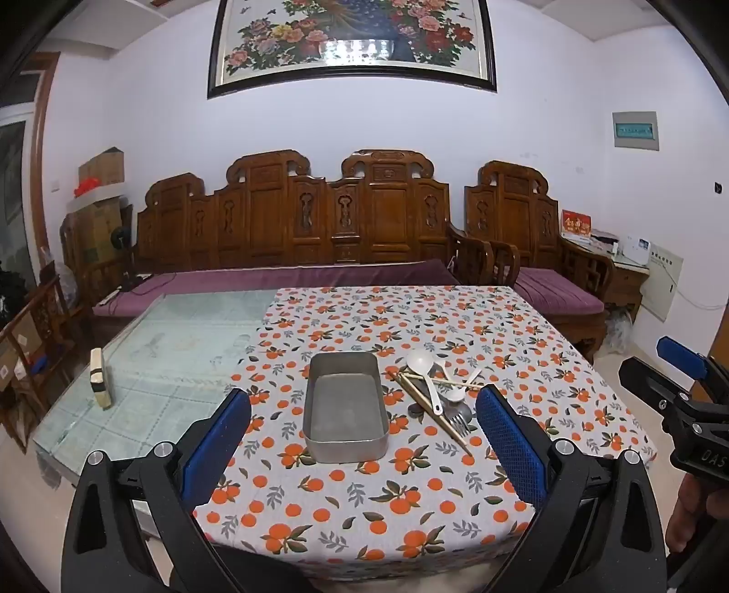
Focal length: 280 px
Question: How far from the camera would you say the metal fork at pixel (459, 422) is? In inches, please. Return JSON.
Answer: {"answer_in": 16.6}

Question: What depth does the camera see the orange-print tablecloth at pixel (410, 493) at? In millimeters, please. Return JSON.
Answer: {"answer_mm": 317}

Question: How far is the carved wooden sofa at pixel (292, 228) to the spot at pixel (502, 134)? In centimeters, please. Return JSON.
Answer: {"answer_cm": 143.6}

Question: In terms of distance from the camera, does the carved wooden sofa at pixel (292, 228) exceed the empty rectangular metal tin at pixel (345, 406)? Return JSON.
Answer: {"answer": true}

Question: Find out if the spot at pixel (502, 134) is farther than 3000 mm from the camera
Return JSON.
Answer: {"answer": false}

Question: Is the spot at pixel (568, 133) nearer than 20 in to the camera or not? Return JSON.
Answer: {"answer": false}

